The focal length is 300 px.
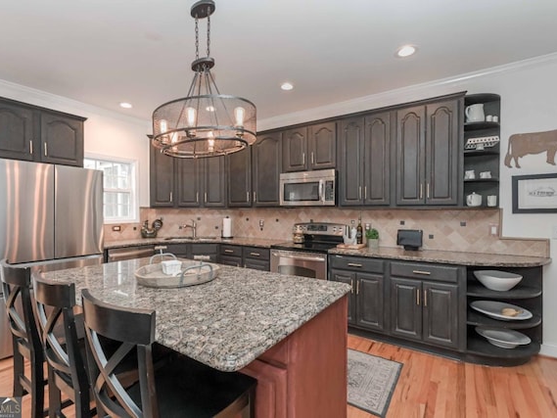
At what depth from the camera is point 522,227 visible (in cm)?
291

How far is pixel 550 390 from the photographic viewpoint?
229cm

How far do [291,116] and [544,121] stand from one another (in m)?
2.84

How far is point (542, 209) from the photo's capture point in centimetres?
281

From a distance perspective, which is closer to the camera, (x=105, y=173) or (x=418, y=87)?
(x=418, y=87)

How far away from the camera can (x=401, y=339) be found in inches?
118

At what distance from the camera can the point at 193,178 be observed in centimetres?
462

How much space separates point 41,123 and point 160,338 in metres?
3.21

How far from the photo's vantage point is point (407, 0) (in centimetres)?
201

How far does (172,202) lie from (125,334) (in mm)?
3900

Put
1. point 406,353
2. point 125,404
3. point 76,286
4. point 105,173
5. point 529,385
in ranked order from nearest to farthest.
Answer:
point 125,404 < point 76,286 < point 529,385 < point 406,353 < point 105,173

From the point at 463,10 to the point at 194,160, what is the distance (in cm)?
367

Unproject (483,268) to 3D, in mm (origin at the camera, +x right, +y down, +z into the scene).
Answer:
(1950, 569, 2908)

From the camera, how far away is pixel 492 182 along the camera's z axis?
9.96 ft

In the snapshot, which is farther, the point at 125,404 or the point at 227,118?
the point at 227,118

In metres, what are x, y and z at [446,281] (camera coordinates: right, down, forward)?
(1.52, 0.65, 2.74)

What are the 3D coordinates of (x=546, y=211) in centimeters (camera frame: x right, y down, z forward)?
(245, 3, 280)

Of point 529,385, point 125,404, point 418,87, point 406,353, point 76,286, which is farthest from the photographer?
point 418,87

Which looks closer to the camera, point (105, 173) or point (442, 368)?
point (442, 368)

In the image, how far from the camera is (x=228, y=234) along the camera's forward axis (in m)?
4.71

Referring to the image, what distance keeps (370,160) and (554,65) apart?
70.0 inches

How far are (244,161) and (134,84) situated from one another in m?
1.75

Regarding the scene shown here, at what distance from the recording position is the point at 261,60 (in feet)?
9.06
